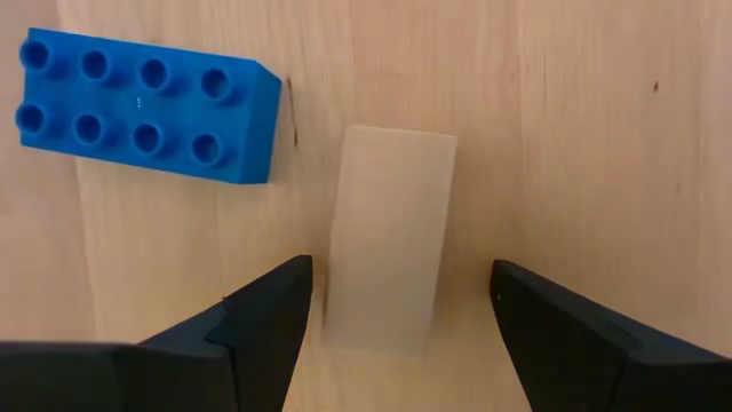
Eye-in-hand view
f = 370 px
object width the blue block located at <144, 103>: 3.0 cm
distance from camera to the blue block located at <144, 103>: 9.3 cm
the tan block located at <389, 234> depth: 9.7 cm
